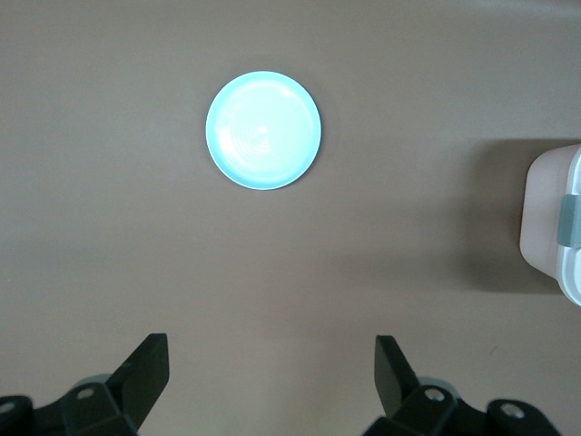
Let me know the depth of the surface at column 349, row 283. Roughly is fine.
The z-distance from the camera to the surface at column 349, row 283 is 61 centimeters.
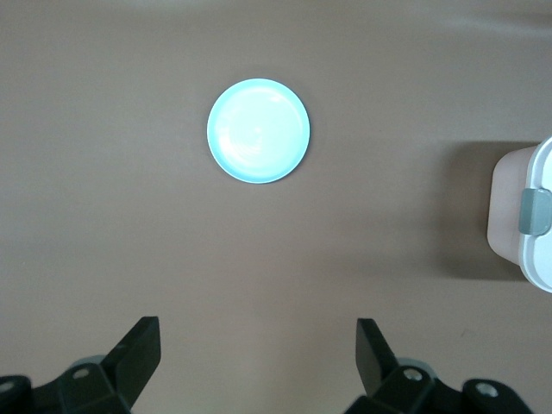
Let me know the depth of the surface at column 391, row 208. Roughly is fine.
The z-distance from the camera to the surface at column 391, row 208 is 63 centimeters.
